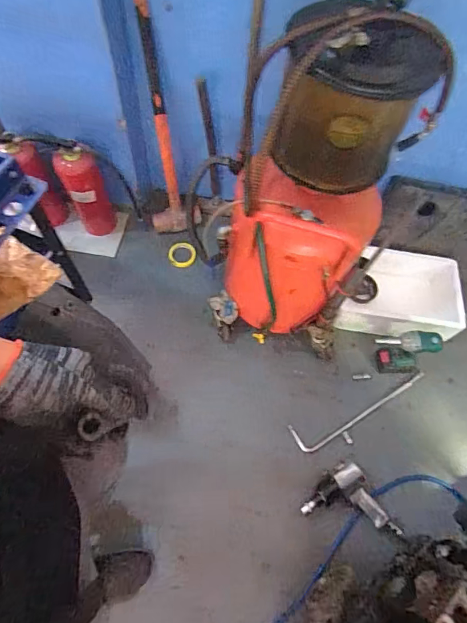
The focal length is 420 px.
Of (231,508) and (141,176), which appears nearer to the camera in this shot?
(231,508)

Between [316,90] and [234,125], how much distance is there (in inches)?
31.02

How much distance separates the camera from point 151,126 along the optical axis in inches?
52.81

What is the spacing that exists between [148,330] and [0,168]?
2.664 feet

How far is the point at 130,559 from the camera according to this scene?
1239 mm

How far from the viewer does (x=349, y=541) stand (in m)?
1.316

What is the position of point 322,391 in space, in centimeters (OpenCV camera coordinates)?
(30.1, 25.9, 147.0)

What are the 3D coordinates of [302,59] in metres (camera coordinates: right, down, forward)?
(0.108, -0.394, 0.605)

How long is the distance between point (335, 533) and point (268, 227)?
911 mm

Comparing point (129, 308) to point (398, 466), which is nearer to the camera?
point (398, 466)

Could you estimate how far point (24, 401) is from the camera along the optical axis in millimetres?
408

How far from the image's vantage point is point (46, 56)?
115.9 cm

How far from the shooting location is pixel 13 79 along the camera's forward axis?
122.4cm

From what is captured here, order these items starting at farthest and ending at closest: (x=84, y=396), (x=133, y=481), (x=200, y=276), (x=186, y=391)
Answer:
(x=200, y=276) → (x=186, y=391) → (x=133, y=481) → (x=84, y=396)

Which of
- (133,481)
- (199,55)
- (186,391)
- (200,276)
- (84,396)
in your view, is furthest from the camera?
(200,276)

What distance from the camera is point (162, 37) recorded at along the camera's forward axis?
1103 mm

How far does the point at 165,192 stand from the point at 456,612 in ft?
4.460

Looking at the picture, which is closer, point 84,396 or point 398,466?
point 84,396

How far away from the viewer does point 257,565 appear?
1312 mm

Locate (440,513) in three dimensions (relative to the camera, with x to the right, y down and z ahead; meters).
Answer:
(0.586, 0.557, 1.277)

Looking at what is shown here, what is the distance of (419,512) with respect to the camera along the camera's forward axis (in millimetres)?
1299

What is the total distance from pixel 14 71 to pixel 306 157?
1008 mm

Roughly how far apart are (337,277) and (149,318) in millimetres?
754
